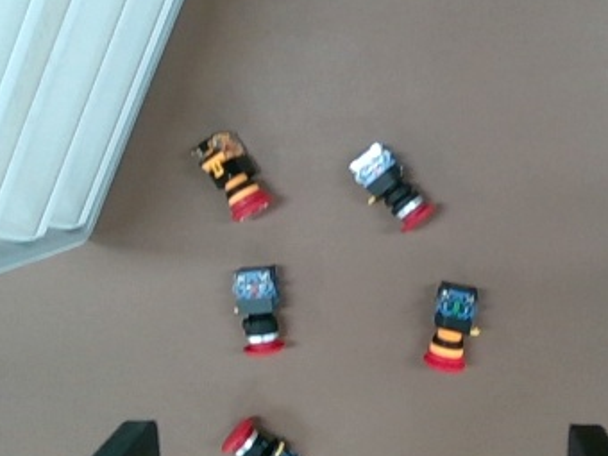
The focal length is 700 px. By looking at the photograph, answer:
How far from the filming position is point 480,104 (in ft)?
1.943

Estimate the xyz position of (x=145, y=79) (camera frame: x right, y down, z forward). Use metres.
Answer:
(-0.138, -0.132, 0.635)

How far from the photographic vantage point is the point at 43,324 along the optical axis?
0.705 metres

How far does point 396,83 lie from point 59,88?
0.881 ft

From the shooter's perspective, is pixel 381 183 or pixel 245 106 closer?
pixel 381 183

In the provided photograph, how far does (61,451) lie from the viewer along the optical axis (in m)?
0.723

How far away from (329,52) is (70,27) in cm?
21.6

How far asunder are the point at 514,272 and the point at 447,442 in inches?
6.85

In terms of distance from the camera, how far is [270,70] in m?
0.624

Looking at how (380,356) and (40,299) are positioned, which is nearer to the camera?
(380,356)

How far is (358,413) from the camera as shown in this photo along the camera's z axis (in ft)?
2.160

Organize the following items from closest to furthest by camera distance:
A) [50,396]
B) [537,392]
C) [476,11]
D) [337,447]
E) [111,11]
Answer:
[111,11], [476,11], [537,392], [337,447], [50,396]

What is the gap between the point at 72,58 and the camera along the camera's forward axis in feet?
1.722

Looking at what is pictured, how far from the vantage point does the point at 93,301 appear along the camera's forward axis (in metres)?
0.691

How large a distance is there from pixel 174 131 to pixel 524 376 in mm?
391

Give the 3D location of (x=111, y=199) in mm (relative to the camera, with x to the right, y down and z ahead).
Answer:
(-174, -27, 672)

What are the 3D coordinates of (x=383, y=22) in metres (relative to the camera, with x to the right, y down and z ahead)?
(0.070, -0.180, 0.598)

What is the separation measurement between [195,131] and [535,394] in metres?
0.394

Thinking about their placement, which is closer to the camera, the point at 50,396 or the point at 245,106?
the point at 245,106

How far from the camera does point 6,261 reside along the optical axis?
0.545 metres

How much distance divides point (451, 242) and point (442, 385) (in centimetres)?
13.5

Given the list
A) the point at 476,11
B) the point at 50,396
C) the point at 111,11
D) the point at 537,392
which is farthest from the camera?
the point at 50,396

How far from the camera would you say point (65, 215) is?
0.631 meters
